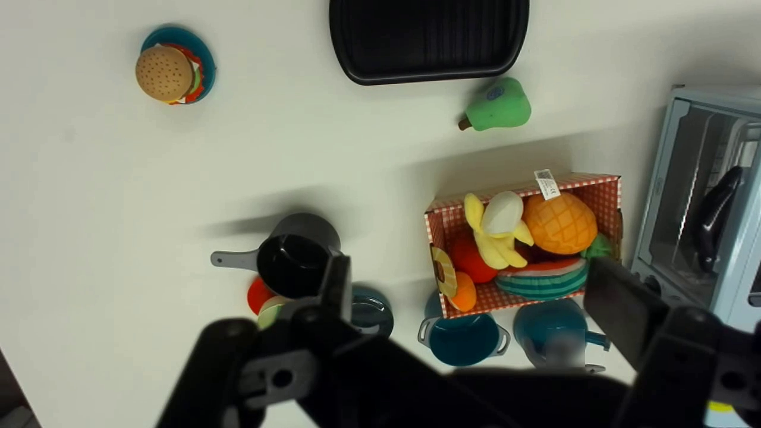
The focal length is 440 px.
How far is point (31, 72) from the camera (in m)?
0.59
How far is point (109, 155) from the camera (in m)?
0.64
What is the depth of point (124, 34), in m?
0.58
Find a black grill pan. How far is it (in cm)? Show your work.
Position in the image: (425, 38)
Endpoints: (332, 43), (523, 43)
Size in pixels = 523 − 332 = 191 px
True size ≈ 25.4 cm
Distance from the camera = focal length × true size / size in pixels = 440 × 25.4 / 191 = 58.5 cm
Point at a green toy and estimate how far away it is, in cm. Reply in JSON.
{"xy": [502, 105], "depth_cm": 58.2}
